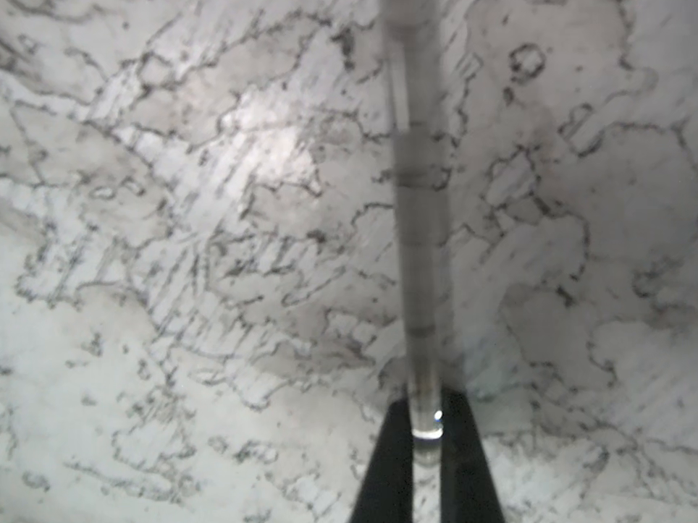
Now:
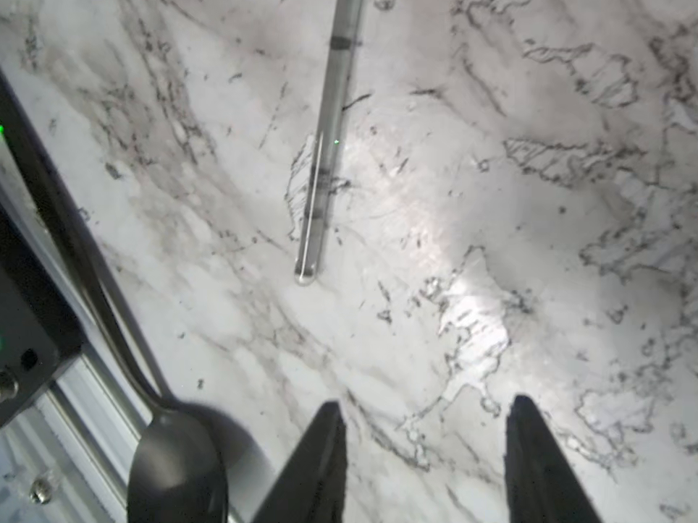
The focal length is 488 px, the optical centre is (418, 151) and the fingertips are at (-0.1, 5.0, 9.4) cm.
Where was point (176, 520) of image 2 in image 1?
out of view
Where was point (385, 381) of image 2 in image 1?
out of view
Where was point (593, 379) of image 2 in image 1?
[112, 420]
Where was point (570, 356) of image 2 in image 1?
[76, 404]
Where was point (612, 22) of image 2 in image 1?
out of view
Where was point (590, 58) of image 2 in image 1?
out of view
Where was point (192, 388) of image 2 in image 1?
out of view
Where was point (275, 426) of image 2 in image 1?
out of view
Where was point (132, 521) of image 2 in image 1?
out of view
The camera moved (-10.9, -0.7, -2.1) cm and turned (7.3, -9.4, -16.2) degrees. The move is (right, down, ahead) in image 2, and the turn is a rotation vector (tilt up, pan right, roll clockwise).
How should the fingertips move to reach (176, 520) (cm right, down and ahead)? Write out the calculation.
Match in image 1: out of view, so can't triangulate
Depth ≈ 16.3 cm
Right of the camera ≈ -8.1 cm
Down from the camera ≈ 11.6 cm
From the fingertips = (right, down, depth) − fingertips = (-8.1, 11.6, 16.3) − (-0.1, 5.0, 9.4) = (-8.0, 6.6, 6.9) cm
Would closing now pinch that exact spot? no
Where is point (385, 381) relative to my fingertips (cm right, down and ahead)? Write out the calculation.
Match in image 1: out of view, so can't triangulate
Depth ≈ 14.8 cm
Right of the camera ≈ -1.0 cm
Down from the camera ≈ 6.5 cm
From the fingertips = (right, down, depth) − fingertips = (-1.0, 6.5, 14.8) − (-0.1, 5.0, 9.4) = (-0.9, 1.5, 5.4) cm
Would closing now pinch that exact spot? no
